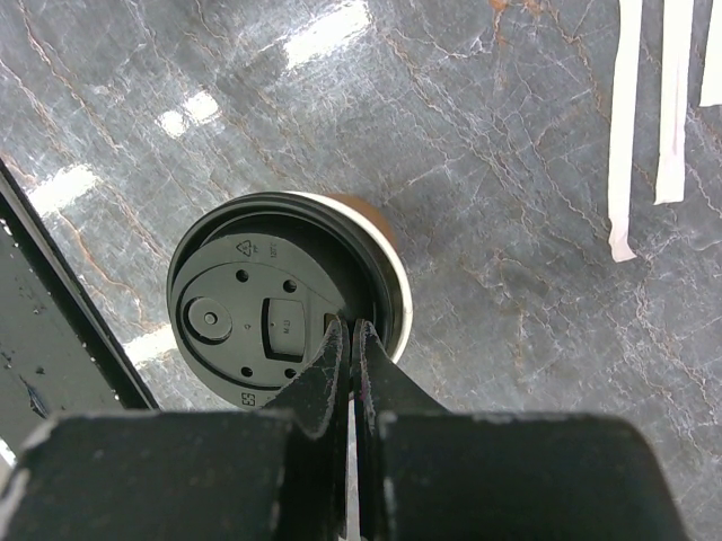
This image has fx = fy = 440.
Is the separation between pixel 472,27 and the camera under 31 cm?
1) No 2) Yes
2

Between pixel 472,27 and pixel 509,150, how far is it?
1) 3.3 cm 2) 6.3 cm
2

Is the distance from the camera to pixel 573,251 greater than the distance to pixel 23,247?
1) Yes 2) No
2

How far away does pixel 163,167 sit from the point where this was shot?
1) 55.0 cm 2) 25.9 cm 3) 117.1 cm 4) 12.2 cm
2

